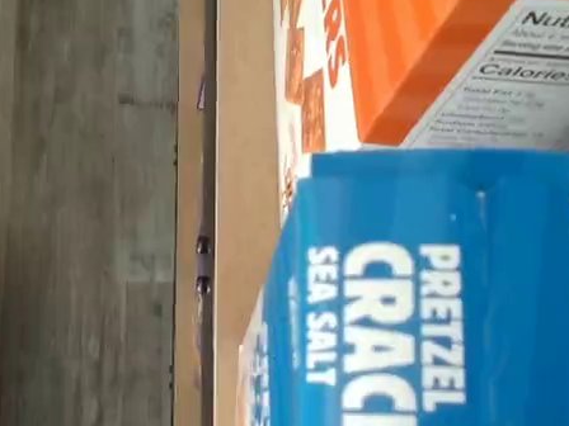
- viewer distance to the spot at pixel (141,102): 113 centimetres
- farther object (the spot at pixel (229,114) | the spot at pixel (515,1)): the spot at pixel (229,114)
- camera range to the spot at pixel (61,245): 104 centimetres
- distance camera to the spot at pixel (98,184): 108 centimetres
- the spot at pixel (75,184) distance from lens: 107 centimetres
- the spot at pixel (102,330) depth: 102 centimetres
